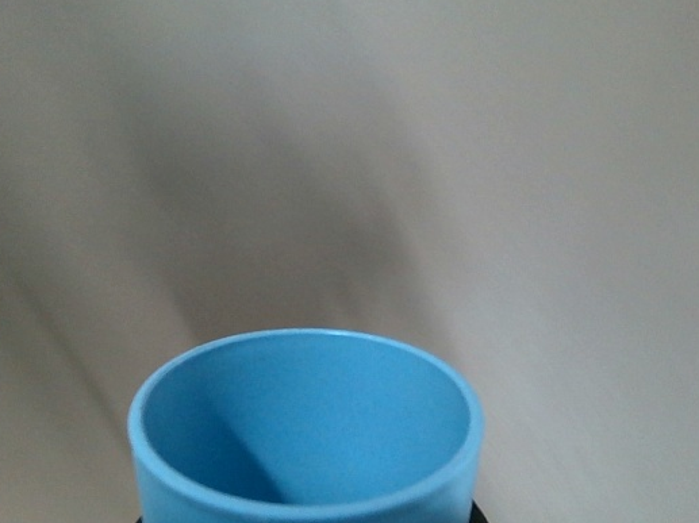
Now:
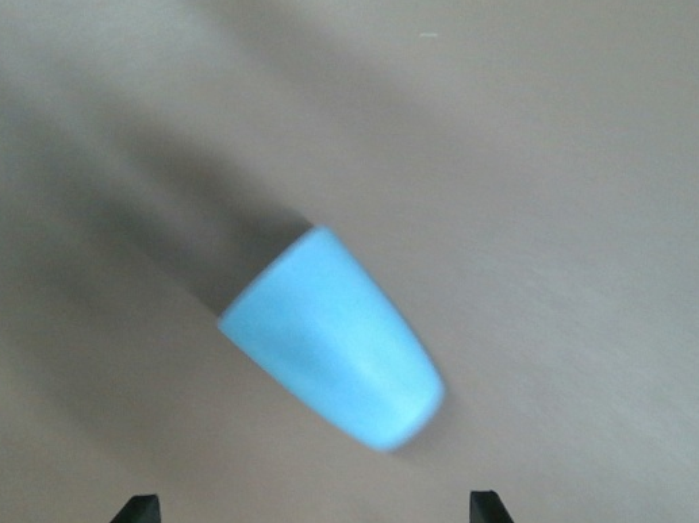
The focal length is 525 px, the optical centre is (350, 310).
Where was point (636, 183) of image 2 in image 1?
[464, 50]
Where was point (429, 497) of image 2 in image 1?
[100, 325]
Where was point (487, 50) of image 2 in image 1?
out of view
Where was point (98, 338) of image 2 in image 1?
out of view
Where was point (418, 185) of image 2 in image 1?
out of view
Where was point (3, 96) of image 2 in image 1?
out of view
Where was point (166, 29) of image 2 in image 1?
out of view
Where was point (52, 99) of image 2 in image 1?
out of view
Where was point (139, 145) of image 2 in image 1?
out of view
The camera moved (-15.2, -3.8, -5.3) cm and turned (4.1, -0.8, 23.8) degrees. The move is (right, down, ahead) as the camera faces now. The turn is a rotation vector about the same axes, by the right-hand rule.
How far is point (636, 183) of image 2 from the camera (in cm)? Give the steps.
In image 1: (464, 50)
Lens distortion: small
With the camera's turn undone = (464, 50) rotated by (-4.1, 0.8, -23.8) degrees = (364, 70)
Parallax in x = 364 - 636 = -272 px
Pixels from centre = 364 - 350 = 14 px
Depth = (focal length × move right - pixels from centre × move ahead) / parallax = (525 × (-15.2) - 14 × (-5.3)) / (-272) = (-7980 - (-74.2)) / (-272) = -7905.8 / (-272) = 29.1 cm
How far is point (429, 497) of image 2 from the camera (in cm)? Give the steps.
In image 1: (100, 325)
Lens distortion: small
With the camera's turn undone = (100, 325) rotated by (-4.1, 0.8, -23.8) degrees = (141, 460)
Parallax in x = 141 - 429 = -288 px
Pixels from centre = 141 - 350 = -209 px
Depth = (focal length × move right - pixels from centre × move ahead) / parallax = (525 × (-15.2) - (-209) × (-5.3)) / (-288) = (-7980 - 1107.7) / (-288) = -9087.7 / (-288) = 31.6 cm
